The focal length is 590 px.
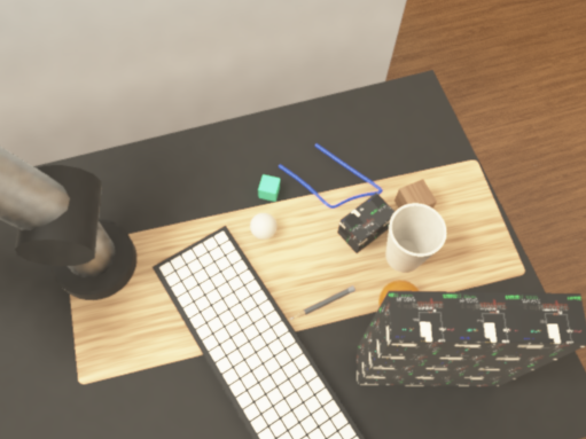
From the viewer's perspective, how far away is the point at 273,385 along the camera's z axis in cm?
84.0

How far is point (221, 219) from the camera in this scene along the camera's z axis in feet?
3.154

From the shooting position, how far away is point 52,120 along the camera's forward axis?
45.66 inches

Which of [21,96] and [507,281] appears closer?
[507,281]

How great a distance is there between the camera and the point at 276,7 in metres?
1.066

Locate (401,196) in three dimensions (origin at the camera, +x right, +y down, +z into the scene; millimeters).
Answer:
(174, -37, 943)

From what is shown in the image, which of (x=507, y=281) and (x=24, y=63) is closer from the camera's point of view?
(x=507, y=281)

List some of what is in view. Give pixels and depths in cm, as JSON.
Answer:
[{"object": "keyboard", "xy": [265, 367], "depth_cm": 85.3}, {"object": "pencil", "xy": [326, 302], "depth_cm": 89.9}, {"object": "cube", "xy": [268, 188], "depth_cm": 95.5}, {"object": "cup", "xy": [414, 236], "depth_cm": 93.2}]

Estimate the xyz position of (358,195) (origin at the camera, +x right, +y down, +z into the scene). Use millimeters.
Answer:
(108, -40, 978)

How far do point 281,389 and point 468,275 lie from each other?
1.120ft

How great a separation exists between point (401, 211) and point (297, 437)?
1.141ft

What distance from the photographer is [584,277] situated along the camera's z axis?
1.884 meters

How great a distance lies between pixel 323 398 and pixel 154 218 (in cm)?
38.8

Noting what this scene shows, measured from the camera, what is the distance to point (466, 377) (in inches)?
31.35

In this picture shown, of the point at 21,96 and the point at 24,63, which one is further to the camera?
the point at 21,96

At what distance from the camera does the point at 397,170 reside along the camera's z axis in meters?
1.007

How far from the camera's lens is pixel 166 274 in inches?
35.57

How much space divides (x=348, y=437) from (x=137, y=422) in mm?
292
